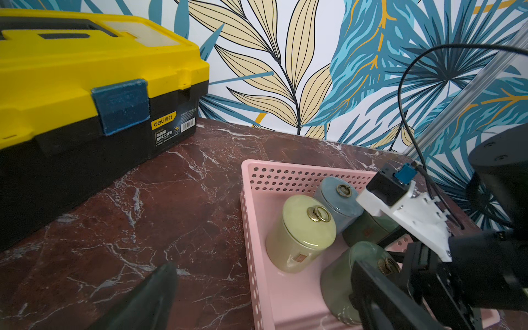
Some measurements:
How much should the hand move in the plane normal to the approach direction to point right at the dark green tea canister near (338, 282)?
It's 10.3 centimeters to the right and 16.1 centimeters down in the gripper's frame.

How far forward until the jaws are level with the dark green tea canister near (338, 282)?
It's 9.5 centimeters.

